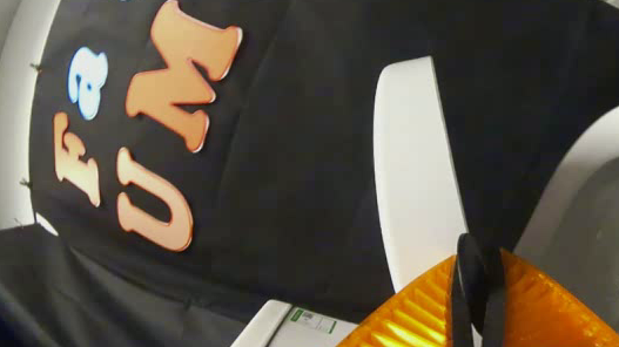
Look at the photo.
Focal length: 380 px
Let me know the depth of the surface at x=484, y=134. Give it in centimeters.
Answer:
89.4
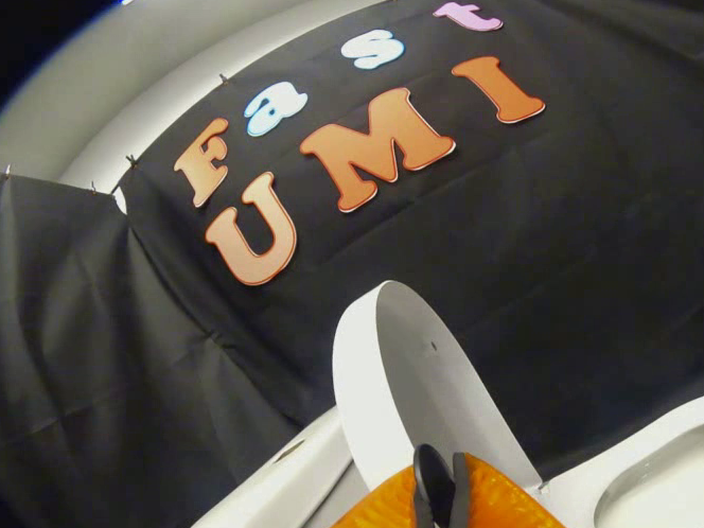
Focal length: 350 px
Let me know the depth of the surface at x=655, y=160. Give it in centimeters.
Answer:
70.5
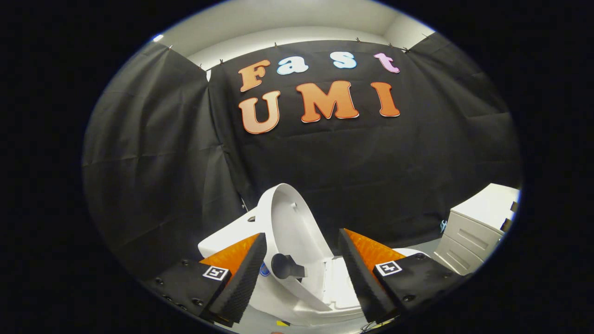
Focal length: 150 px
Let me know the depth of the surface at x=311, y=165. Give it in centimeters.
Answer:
96.6
